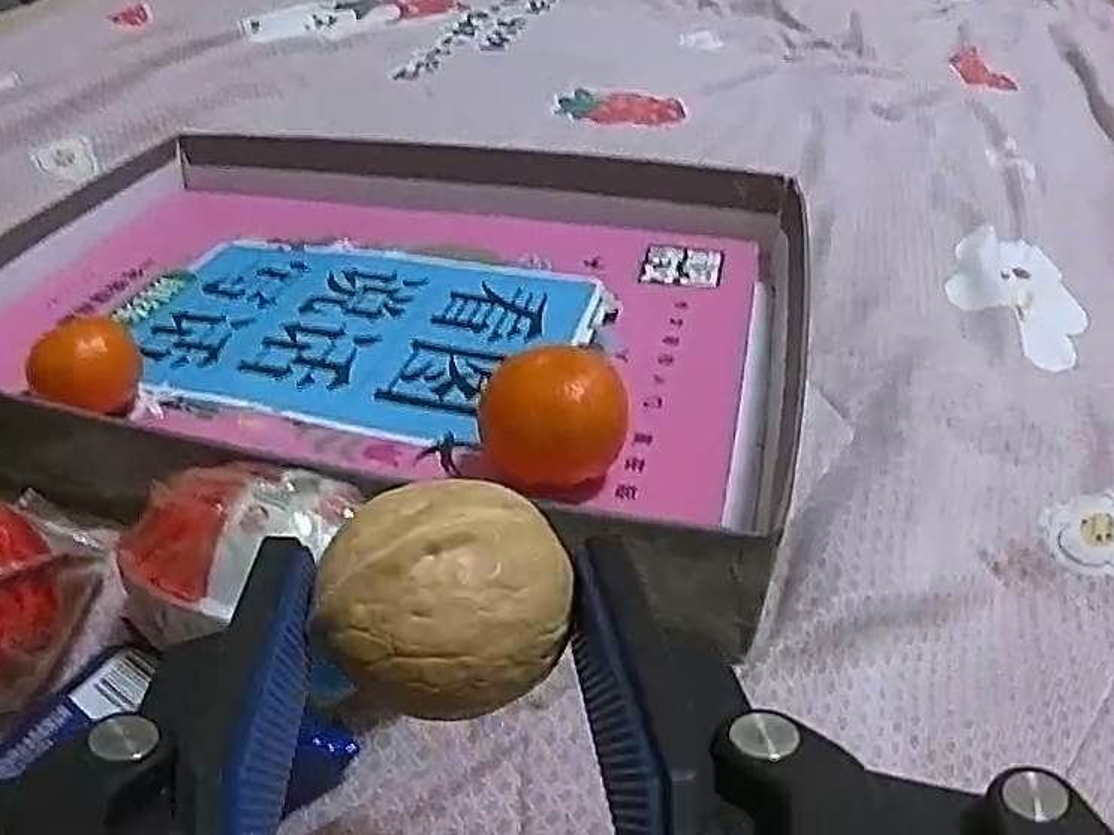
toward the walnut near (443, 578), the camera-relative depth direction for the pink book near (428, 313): closer
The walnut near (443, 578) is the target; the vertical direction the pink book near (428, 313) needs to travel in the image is down.
